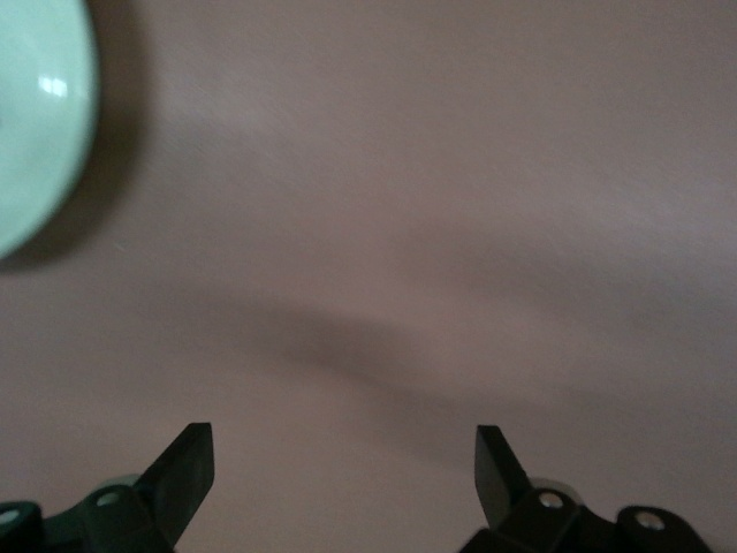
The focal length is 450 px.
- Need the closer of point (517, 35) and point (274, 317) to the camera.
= point (517, 35)
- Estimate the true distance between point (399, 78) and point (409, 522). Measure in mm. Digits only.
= 224
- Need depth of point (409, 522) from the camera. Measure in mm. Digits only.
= 239
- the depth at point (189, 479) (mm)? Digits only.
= 132
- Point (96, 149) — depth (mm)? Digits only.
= 216
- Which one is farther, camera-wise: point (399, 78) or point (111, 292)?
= point (111, 292)
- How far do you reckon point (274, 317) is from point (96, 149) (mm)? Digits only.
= 119
